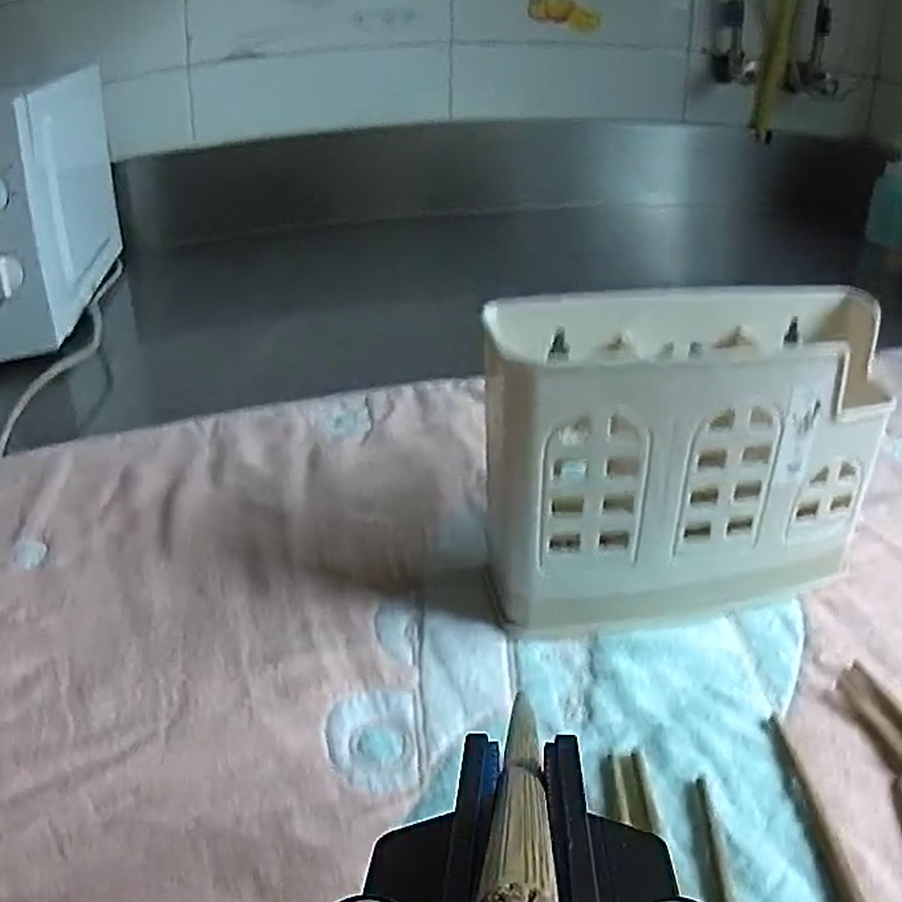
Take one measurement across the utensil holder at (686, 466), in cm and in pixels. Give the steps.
Real span ≈ 15.8 cm
Edges: (677, 289), (697, 617)
Span in the image = √((697 - 677)² + (617 - 289)²) = 329 px
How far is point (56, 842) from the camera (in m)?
0.28
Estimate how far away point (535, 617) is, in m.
0.38
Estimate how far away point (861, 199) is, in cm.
111.3
